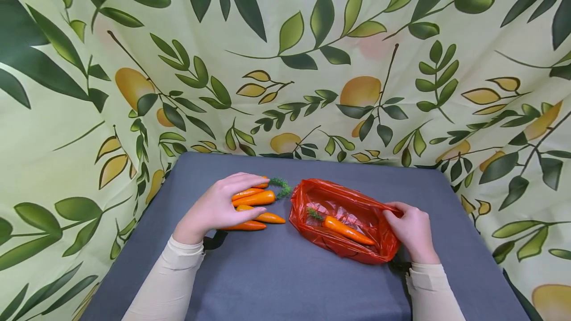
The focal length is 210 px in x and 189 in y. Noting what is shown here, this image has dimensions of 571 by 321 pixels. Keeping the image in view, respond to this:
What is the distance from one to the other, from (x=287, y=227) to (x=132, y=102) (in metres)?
0.565

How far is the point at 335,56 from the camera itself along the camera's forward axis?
46.3cm

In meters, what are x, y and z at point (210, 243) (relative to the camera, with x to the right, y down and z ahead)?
(-0.159, 0.197, 0.445)

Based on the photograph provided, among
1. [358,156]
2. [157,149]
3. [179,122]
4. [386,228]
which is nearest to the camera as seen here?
[386,228]

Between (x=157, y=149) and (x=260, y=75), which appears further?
(x=157, y=149)

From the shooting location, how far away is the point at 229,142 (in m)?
0.748

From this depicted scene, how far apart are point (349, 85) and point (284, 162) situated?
1.339ft

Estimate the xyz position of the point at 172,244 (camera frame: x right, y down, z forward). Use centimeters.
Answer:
(-20.7, 17.3, 38.3)

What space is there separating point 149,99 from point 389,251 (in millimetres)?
776

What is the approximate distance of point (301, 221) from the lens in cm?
56.7

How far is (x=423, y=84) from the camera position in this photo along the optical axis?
0.527 metres

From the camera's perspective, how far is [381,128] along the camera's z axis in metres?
0.659

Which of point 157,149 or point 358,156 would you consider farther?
point 358,156

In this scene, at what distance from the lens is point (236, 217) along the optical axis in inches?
15.47

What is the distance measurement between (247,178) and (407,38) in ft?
1.485

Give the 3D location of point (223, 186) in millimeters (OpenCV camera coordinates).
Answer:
(-115, 54, 393)

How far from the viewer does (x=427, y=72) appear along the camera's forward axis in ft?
1.636

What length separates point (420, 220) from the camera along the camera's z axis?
481 millimetres

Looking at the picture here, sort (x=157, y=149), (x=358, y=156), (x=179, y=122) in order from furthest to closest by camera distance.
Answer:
(x=358, y=156), (x=179, y=122), (x=157, y=149)

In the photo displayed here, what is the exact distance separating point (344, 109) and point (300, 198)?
306 mm

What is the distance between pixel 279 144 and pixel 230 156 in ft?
0.702

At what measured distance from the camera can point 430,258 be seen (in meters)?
0.444
